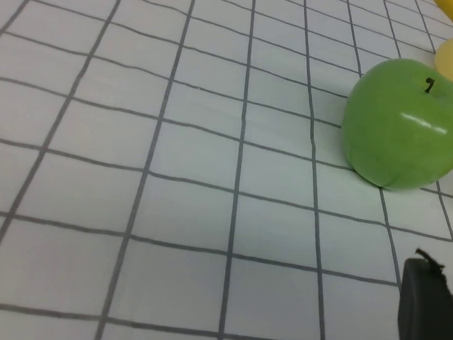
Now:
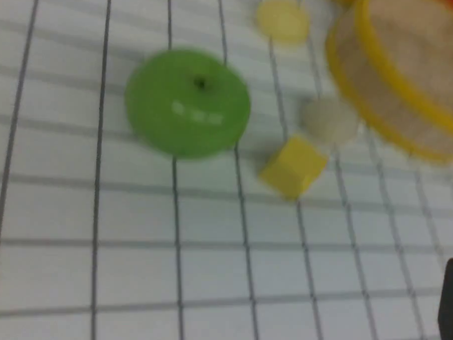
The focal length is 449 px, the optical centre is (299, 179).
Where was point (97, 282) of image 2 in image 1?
[325, 306]
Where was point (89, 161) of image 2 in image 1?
[303, 187]
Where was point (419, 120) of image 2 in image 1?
out of view
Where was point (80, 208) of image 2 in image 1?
[300, 228]
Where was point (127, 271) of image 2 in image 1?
[353, 299]
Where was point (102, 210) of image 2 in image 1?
[320, 233]
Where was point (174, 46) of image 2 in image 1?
hidden
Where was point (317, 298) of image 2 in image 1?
out of view
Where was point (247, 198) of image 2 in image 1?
out of view
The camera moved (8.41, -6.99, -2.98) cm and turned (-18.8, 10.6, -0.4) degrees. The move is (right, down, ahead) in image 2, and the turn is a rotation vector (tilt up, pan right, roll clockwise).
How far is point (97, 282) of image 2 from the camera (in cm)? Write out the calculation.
Same point in image 1: (325, 306)
Lens distortion: small
With the camera's turn undone = (325, 306) rotated by (18.8, -10.6, 0.4) degrees = (241, 155)
Disparity in x = 241 - 97 = 144 px
Pixels from centre = 241 - 299 = -58 px
Depth = (focal length · move right - pixels from centre · move ahead) / disparity = (449 · 8.41 - (-58) · (-2.98)) / 144 = (3776.09 - 172.84) / 144 = 3603.25 / 144 = 25.0 cm
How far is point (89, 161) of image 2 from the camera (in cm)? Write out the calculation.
Same point in image 1: (303, 187)
Lens distortion: small
With the camera's turn undone = (303, 187) rotated by (18.8, -10.6, 0.4) degrees = (217, 33)
Disparity in x = 217 - 89 = 128 px
Pixels from centre = 217 - 299 = -82 px
Depth = (focal length · move right - pixels from centre · move ahead) / disparity = (449 · 8.41 - (-82) · (-2.98)) / 128 = (3776.09 - 244.36) / 128 = 3531.73 / 128 = 27.6 cm
